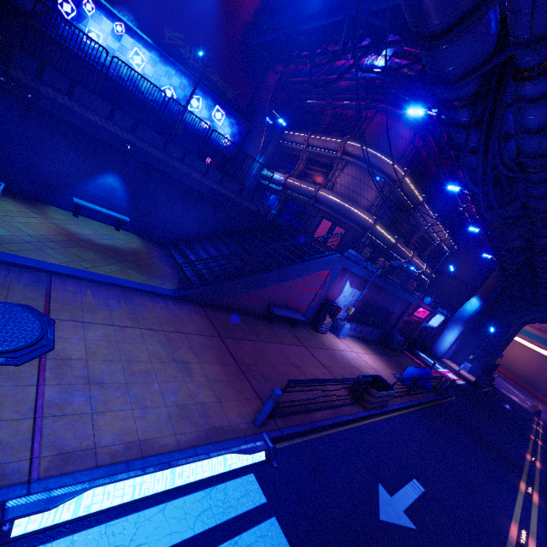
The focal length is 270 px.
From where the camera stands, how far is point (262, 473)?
5859 millimetres

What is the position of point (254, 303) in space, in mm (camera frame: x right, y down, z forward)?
(-934, 1474, 13289)

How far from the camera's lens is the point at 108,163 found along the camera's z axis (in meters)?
12.8

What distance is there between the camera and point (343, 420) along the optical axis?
908 centimetres

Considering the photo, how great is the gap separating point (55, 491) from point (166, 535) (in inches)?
66.5

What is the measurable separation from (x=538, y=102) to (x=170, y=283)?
44.5 ft

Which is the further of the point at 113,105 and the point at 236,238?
the point at 236,238

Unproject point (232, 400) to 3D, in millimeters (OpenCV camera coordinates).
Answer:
(-1082, 3314, 7141)

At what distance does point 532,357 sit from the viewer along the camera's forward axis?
5372 cm

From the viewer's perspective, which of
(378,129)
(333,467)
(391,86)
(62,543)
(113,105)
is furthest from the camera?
(378,129)

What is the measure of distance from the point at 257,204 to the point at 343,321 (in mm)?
9612

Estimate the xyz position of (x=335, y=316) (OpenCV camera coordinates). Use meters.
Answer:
(3.82, 2.66, 16.86)

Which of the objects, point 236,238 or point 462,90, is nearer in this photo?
point 462,90

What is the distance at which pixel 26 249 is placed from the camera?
8.28 meters

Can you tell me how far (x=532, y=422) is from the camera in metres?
27.1

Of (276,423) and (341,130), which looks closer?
(276,423)

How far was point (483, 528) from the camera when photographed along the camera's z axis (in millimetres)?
8078

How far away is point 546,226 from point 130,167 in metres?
21.8

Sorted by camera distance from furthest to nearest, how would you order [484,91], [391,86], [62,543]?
1. [391,86]
2. [484,91]
3. [62,543]

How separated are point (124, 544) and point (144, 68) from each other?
21.8 metres

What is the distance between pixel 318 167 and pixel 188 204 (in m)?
15.8

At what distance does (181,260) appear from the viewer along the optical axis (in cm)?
1457

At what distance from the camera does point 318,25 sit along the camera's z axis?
13836 millimetres
